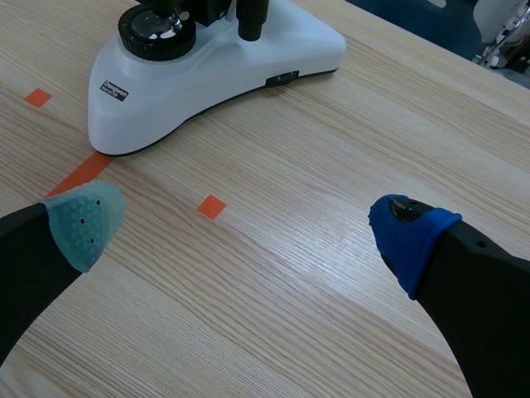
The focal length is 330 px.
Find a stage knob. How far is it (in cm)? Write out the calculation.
Location: (252, 16)
Opposite edges: (238, 20), (265, 20)
Size in pixels = 265 - 238 = 27 px
Real size ≈ 2.3 cm
Depth = focal length · real size / size in pixels = 330 · 2.3 / 27 = 28.1 cm
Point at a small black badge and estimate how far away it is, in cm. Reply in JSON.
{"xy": [117, 90], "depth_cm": 27.2}
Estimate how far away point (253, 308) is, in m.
0.26
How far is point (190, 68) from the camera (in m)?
0.28
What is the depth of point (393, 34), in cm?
45.6
